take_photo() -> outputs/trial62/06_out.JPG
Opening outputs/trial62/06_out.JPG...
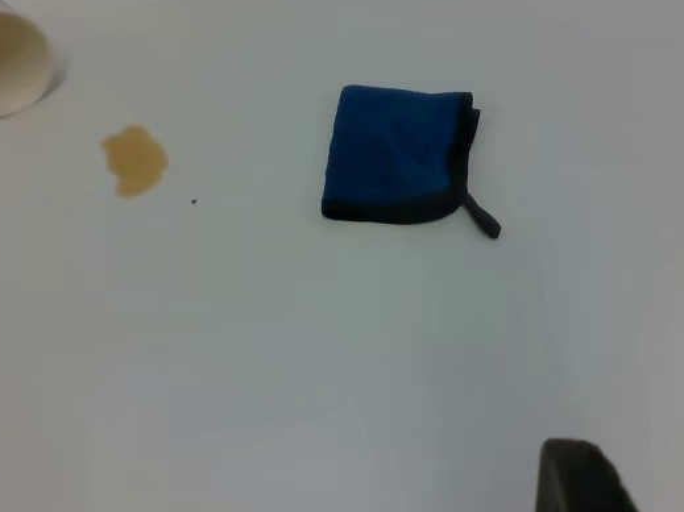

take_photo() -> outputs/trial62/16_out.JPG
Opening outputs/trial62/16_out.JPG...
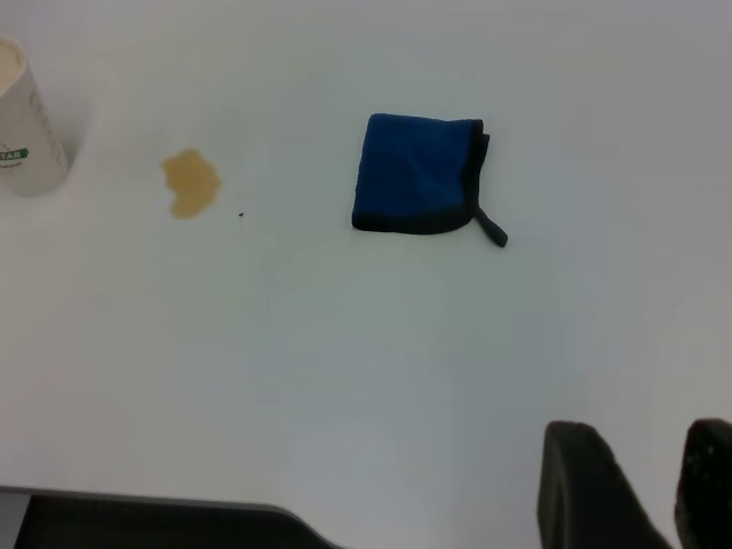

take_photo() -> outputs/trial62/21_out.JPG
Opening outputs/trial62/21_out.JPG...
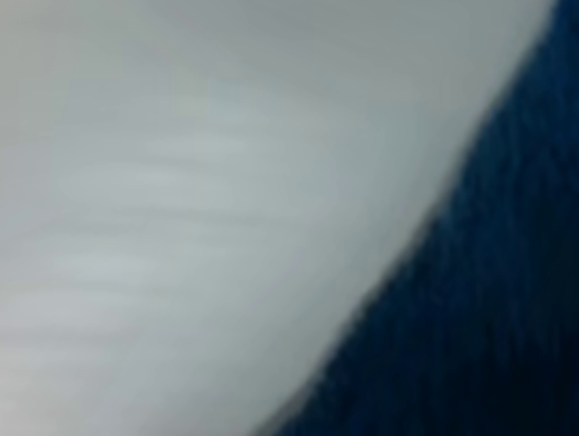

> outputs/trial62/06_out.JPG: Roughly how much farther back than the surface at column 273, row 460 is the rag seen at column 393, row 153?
~11.7 centimetres.
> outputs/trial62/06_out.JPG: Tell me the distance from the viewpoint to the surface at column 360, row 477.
~47.5 centimetres.
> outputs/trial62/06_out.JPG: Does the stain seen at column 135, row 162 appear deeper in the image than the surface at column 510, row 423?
Yes.
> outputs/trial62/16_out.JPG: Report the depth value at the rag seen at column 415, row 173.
~59.5 centimetres.
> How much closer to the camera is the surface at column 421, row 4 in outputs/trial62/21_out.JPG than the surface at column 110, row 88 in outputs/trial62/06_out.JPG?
53.8 centimetres.
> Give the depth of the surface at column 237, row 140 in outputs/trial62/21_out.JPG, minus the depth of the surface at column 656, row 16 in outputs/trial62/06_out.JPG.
-57.1 centimetres.
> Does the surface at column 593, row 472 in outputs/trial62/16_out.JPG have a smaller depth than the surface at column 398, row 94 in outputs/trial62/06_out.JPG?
Yes.
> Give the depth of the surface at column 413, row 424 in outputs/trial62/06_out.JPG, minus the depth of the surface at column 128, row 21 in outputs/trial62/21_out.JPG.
37.4 centimetres.
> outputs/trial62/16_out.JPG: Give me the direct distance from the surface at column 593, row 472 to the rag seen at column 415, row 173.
~50.7 centimetres.
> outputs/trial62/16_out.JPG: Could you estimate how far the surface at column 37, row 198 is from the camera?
~61.1 centimetres.
